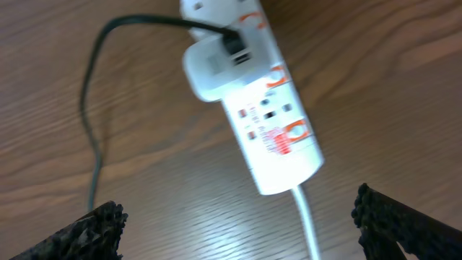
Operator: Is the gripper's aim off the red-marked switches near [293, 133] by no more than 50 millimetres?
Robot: No.
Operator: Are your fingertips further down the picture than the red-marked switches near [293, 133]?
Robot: Yes.
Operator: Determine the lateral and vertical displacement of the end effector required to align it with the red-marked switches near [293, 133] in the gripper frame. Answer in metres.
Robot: Right by 0.058 metres; down by 0.022 metres.
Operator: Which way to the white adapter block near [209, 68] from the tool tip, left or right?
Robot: Left.
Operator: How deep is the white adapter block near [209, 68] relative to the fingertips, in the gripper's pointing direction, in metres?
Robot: 0.115 metres.
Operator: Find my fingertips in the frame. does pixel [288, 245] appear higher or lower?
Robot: Lower.
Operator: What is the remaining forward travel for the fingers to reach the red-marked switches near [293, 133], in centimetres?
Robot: 12.2 centimetres.
